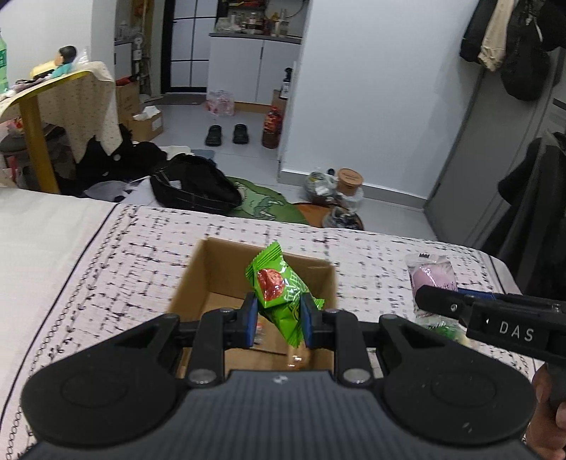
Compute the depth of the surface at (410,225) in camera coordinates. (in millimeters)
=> 1344 millimeters
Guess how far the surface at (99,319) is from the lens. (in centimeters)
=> 28.2 centimeters
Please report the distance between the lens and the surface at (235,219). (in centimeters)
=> 46.5 centimeters
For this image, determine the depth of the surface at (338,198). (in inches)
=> 50.8 inches
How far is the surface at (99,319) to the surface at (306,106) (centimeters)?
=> 120.5 centimeters
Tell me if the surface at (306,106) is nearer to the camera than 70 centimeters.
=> No
